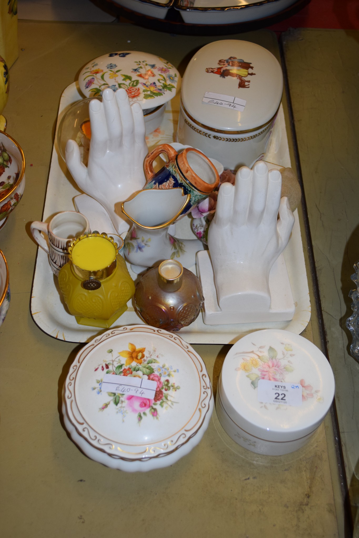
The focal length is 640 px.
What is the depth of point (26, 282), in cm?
75.4
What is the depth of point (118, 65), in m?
0.840
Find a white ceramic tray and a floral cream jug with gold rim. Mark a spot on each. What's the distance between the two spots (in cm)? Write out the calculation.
White ceramic tray: pixel (196, 332), depth ~ 71.7 cm
Floral cream jug with gold rim: pixel (156, 229), depth ~ 65.5 cm
Offset across the image ~ 11.9 cm
Depth offset = 71.7 - 65.5 = 6.2 cm
Straight-line distance = sqrt(offset across the image**2 + depth offset**2) = sqrt(11.9**2 + 6.2**2) = 13.4 cm
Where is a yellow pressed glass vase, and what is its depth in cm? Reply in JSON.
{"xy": [95, 281], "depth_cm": 62.4}
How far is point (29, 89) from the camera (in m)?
0.950
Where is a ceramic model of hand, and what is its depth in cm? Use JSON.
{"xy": [248, 238], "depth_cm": 68.2}
